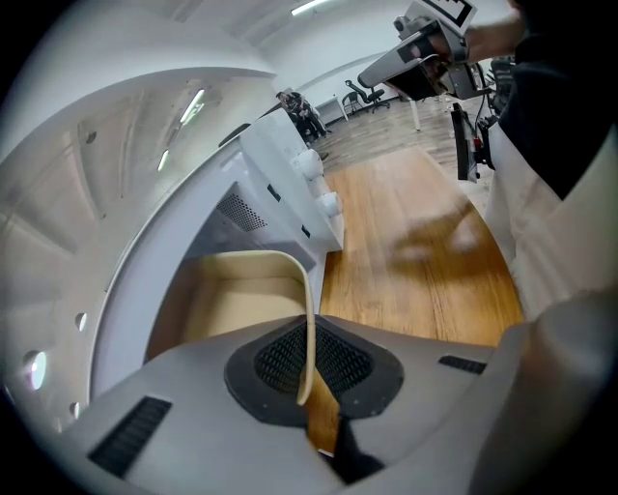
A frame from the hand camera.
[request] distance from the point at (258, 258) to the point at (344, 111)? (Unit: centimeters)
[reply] 510.5cm
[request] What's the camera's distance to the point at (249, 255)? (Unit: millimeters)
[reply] 127mm
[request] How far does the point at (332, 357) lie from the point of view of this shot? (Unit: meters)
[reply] 0.073m
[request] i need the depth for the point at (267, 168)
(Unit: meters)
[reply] 0.151m
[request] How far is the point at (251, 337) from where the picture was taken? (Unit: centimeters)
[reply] 6.6cm
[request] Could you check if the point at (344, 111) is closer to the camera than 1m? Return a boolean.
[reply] False
